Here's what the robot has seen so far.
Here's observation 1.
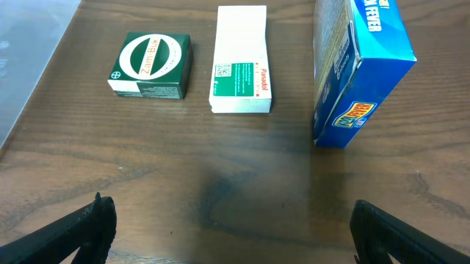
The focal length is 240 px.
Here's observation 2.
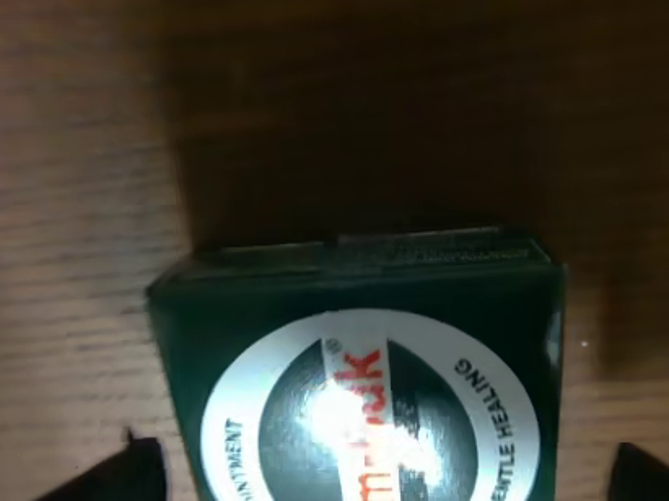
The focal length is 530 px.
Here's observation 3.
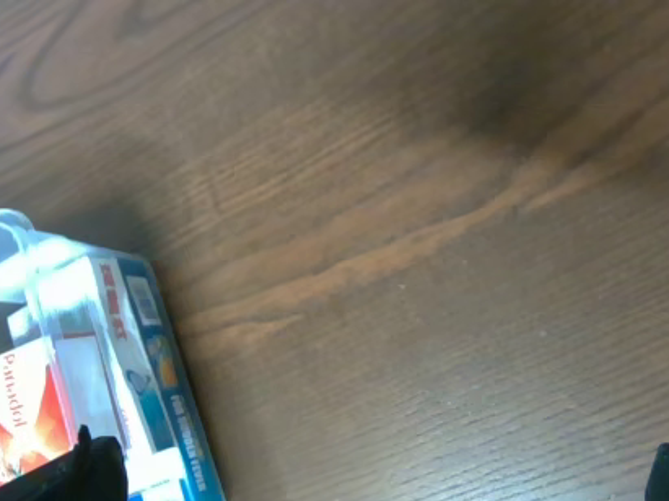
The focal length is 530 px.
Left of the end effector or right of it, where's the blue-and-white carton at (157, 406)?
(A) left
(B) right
A
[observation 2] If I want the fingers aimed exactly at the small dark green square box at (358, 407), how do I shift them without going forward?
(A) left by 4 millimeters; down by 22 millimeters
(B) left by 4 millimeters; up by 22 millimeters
B
